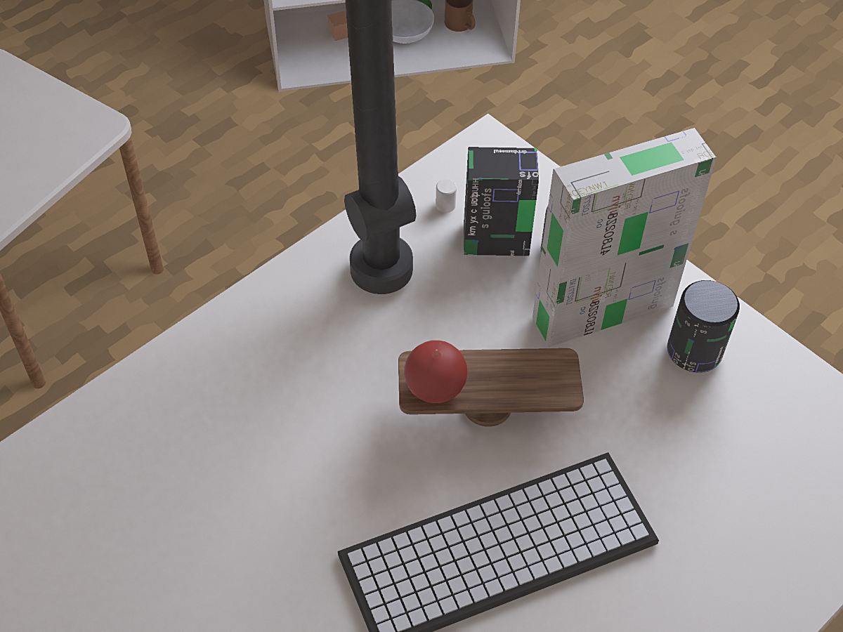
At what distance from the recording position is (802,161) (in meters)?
3.066

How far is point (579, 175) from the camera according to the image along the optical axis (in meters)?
1.433

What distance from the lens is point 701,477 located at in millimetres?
1530

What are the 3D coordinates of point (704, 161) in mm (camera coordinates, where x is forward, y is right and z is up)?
(1450, 332, 182)

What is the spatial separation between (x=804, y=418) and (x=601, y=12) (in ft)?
6.731

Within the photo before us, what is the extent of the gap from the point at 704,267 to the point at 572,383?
1.419m

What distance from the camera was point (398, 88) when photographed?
10.518 feet

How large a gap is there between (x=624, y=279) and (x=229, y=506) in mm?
574

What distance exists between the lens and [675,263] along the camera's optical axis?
63.10 inches

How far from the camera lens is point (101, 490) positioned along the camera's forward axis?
4.953 feet

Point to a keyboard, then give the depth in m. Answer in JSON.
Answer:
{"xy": [497, 548], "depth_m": 1.451}

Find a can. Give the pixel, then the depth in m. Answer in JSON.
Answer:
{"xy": [702, 326], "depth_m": 1.540}

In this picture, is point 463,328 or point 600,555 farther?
point 463,328

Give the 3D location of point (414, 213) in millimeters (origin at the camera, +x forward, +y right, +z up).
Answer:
(1603, -10, 133)

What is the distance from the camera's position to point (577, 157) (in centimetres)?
306.6

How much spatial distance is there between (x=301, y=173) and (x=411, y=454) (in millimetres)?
1593

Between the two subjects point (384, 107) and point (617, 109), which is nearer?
point (384, 107)

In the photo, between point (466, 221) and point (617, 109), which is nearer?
point (466, 221)

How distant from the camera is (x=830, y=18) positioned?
3391mm
